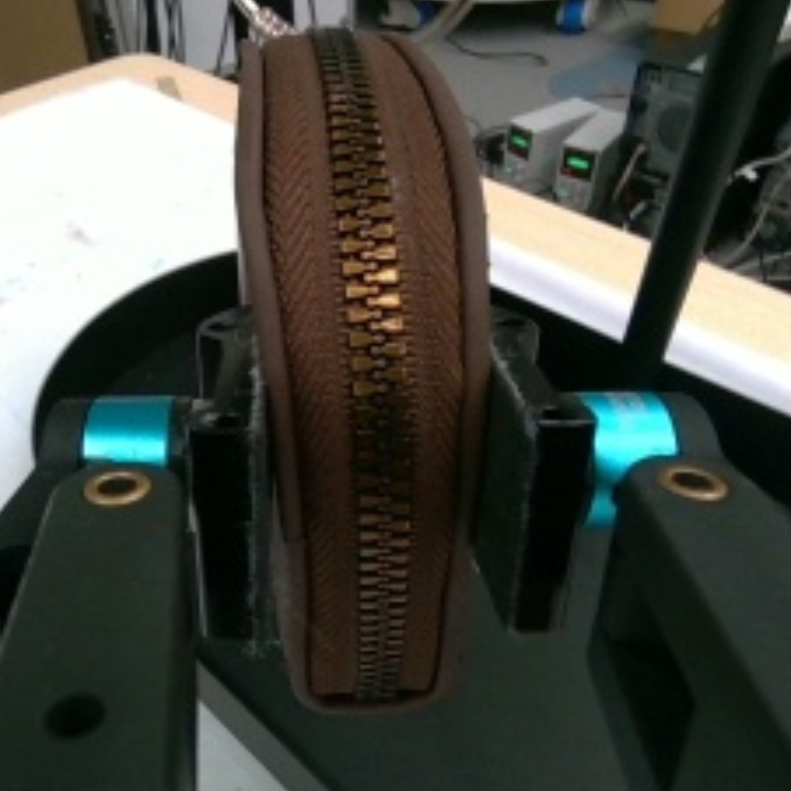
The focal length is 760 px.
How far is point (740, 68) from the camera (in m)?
0.153
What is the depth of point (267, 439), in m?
0.095
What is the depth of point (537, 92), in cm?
213.7
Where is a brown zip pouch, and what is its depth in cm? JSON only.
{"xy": [355, 159], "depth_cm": 9.2}
